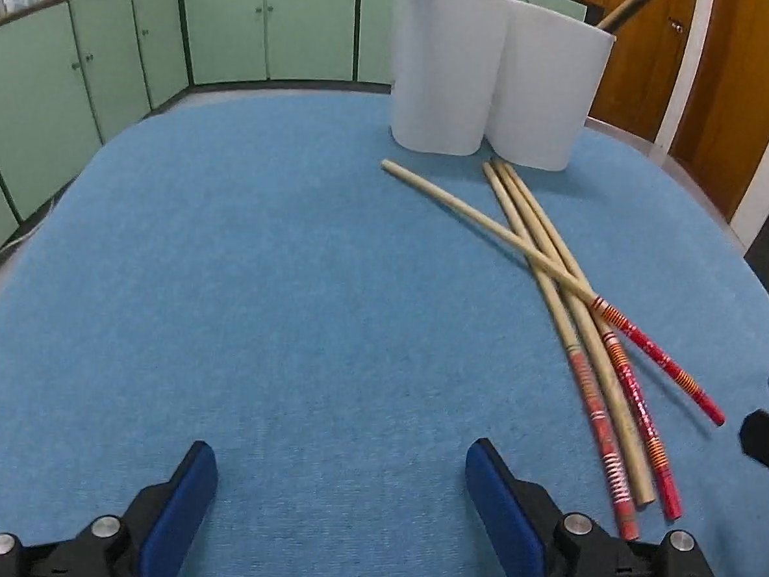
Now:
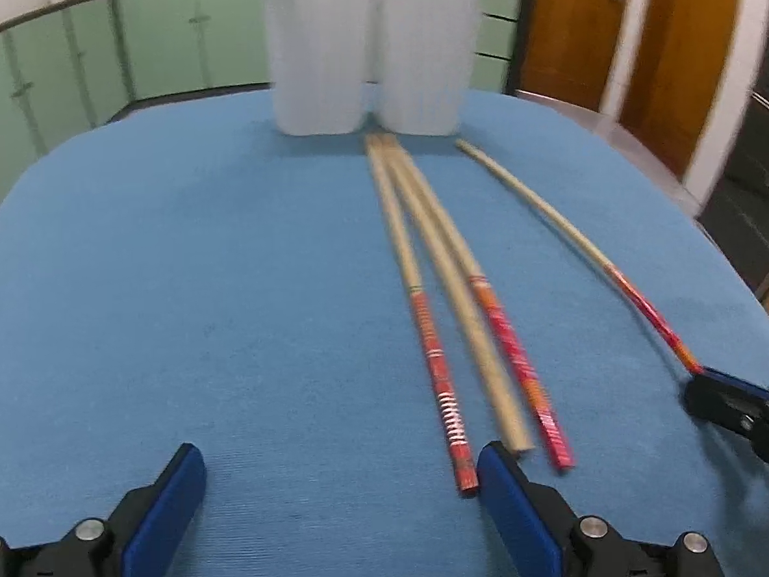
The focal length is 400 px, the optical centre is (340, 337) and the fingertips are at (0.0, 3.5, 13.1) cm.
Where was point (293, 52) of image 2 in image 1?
[423, 66]
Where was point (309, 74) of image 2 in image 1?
[436, 91]
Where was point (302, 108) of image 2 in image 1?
[424, 125]
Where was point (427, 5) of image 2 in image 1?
[559, 39]
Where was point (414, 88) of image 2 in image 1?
[534, 120]
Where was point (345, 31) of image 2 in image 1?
[479, 52]
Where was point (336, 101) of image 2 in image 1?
[460, 122]
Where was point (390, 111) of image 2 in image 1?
[505, 139]
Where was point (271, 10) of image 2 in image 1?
[406, 19]
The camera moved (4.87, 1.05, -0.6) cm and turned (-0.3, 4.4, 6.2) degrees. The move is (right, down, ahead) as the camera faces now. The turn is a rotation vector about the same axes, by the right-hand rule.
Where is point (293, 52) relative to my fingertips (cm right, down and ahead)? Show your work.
Same point in image 1: (423, 66)
Lens distortion: too large to triangulate
Depth ≈ 20.6 cm
Right of the camera ≈ -3.0 cm
Down from the camera ≈ -18.2 cm
Offset = (right, down, depth) - fingertips = (-3.0, -18.2, 20.6) - (0.0, 3.5, 13.1) = (-3.0, -21.7, 7.5) cm
Between the fingers? no
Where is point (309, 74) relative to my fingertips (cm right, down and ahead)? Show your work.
Same point in image 1: (436, 91)
Lens distortion: too large to triangulate
Depth ≈ 22.0 cm
Right of the camera ≈ -2.0 cm
Down from the camera ≈ -17.3 cm
Offset = (right, down, depth) - fingertips = (-2.0, -17.3, 22.0) - (0.0, 3.5, 13.1) = (-2.0, -20.8, 8.9) cm
Between the fingers? no
